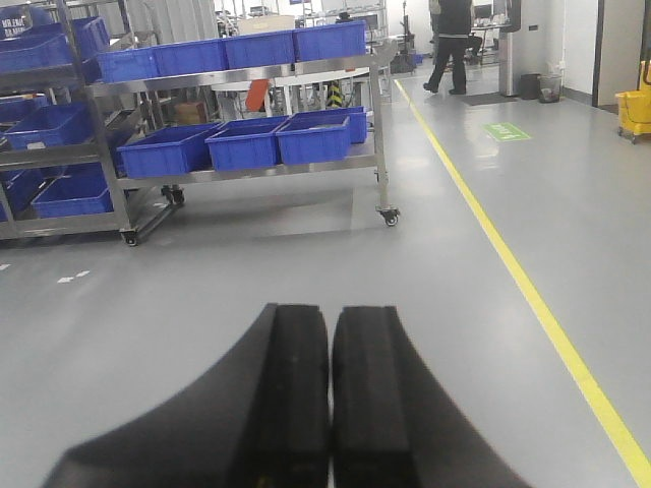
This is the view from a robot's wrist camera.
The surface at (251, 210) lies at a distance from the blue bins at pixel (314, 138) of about 2.9 feet.
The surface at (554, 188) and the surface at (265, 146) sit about 5.4 feet from each other.
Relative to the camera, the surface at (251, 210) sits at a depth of 10.4 feet.
